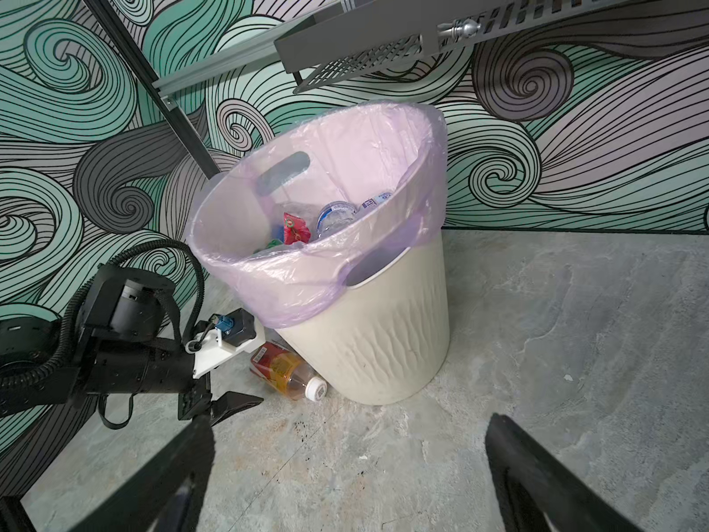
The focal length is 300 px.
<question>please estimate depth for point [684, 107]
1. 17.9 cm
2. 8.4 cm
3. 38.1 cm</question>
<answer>3. 38.1 cm</answer>
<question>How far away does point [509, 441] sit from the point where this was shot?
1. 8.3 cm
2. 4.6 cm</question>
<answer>1. 8.3 cm</answer>
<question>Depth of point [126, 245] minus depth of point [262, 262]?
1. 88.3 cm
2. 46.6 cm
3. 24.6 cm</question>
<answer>2. 46.6 cm</answer>
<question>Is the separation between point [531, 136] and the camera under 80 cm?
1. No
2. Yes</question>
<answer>2. Yes</answer>
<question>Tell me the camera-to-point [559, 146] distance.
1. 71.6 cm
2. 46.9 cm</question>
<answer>2. 46.9 cm</answer>
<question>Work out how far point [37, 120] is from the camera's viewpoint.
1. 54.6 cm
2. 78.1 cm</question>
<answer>1. 54.6 cm</answer>
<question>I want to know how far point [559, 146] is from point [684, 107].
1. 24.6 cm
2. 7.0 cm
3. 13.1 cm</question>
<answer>3. 13.1 cm</answer>
